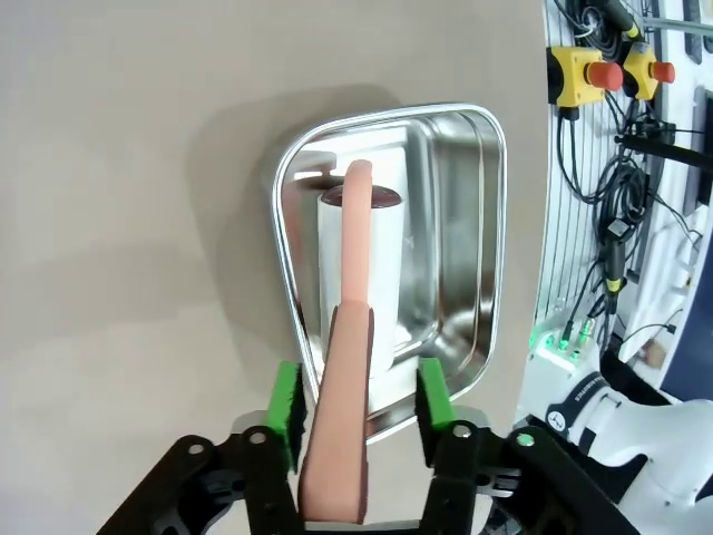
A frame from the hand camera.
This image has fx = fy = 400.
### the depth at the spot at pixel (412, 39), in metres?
0.207

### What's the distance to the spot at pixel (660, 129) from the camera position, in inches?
22.7

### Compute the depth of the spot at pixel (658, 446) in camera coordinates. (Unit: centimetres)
41.6

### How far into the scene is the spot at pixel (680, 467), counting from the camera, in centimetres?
37.5

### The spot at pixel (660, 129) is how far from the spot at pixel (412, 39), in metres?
0.672

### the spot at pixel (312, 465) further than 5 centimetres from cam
Yes

